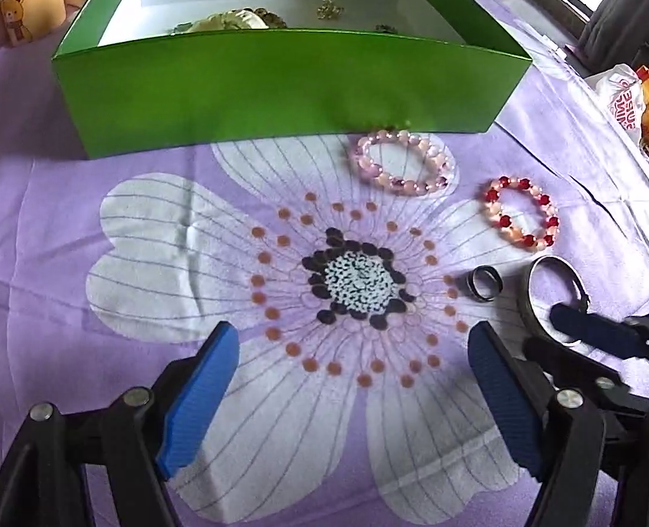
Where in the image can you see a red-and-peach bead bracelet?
[520,211]

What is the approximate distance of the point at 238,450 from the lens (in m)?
0.130

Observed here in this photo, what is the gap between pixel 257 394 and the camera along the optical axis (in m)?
0.142

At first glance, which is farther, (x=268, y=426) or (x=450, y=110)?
(x=450, y=110)

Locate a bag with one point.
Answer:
[625,101]

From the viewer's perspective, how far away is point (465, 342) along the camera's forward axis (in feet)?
0.547

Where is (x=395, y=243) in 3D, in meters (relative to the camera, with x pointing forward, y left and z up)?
(0.185, -0.037, 0.010)

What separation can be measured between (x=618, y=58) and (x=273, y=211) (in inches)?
94.44

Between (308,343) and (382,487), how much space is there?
0.072m

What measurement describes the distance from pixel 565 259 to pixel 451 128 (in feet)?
0.394

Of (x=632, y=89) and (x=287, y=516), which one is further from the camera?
(x=632, y=89)

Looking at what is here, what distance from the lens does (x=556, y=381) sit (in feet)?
0.442

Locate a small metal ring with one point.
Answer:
(486, 285)

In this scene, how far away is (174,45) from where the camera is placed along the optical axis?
128 millimetres

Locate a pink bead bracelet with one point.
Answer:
(404, 162)

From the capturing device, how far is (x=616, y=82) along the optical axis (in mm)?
708

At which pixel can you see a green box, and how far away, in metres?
(287,92), 0.172 metres

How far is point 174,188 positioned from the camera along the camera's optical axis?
177 millimetres

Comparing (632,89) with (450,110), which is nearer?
(450,110)

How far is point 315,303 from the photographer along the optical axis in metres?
0.164

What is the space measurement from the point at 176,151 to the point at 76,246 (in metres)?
0.077

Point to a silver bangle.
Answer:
(553,295)

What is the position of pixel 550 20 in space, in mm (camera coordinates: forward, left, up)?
(1733, -1562, 1669)
